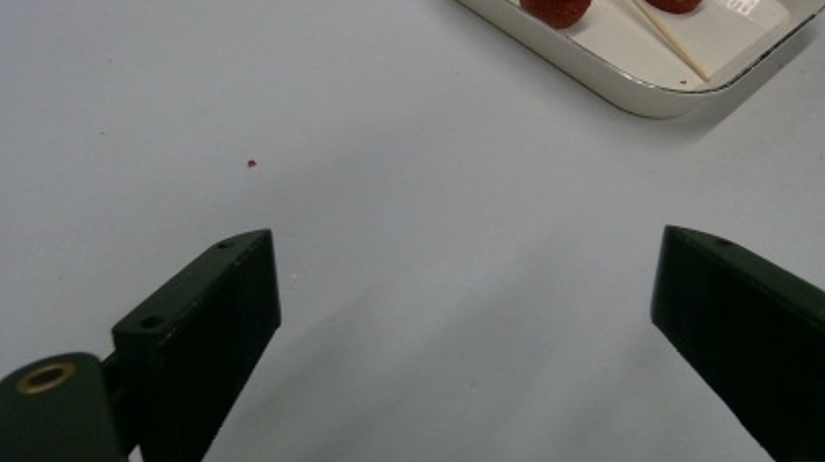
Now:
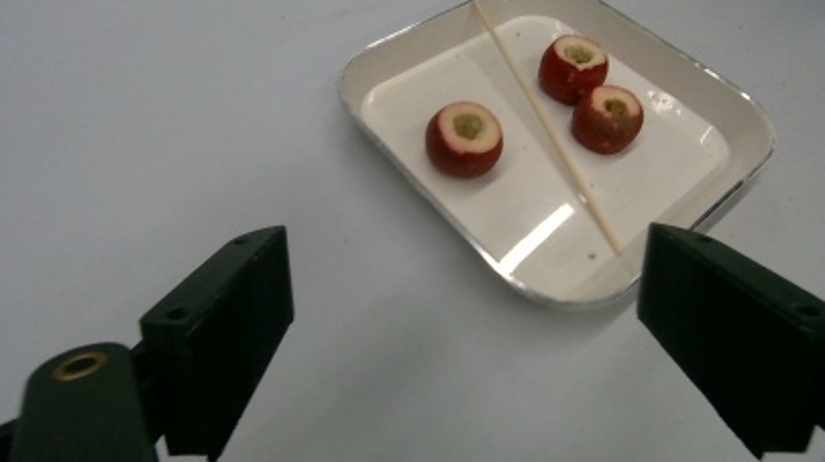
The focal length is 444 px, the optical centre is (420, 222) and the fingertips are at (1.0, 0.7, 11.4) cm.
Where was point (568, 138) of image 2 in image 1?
[644, 2]
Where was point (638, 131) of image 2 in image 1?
out of view
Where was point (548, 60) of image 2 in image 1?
out of view
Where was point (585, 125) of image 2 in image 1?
out of view
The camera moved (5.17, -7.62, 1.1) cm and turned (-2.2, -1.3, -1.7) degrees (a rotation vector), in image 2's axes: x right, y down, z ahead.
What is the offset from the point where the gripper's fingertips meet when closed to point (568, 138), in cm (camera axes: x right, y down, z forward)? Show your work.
In image 1: (644, 2)
Lens distortion: small
Without the rotation = (644, 2) rotated by (2.2, 1.3, 1.7) degrees = (668, -15)
Parallax in y = -15 - 138 = -153 px
Pixels from centre = -15 - 222 = -237 px
Depth = (focal length × move down - pixels from centre × move ahead) / parallax = (444 × (-7.62) - (-237) × 1.1) / (-153) = (-3383.28 - (-260.7)) / (-153) = -3122.58 / (-153) = 20.4 cm
Right of the camera = (x - centre x) × depth / focal length = (568 - 420) × 20.4 / 444 = 6.8 cm
Down from the camera = (y - centre y) × depth / focal length = (138 - 222) × 20.4 / 444 = -3.9 cm
From the fingertips = (right, down, depth) - fingertips = (6.8, -3.9, 20.4) - (1.0, 0.7, 11.4) = (5.8, -4.6, 9.0) cm
Between the fingers? no
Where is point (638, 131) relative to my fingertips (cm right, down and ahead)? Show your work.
In image 1: out of view, so can't triangulate
Depth by eye ≈ 18.8 cm
Right of the camera = (x - centre x) × depth / focal length = (638 - 420) × 18.8 / 444 = 9.2 cm
Down from the camera = (y - centre y) × depth / focal length = (131 - 222) × 18.8 / 444 = -3.9 cm
From the fingertips = (right, down, depth) - fingertips = (9.2, -3.9, 18.8) - (1.0, 0.7, 11.4) = (8.2, -4.6, 7.4) cm
Between the fingers? no
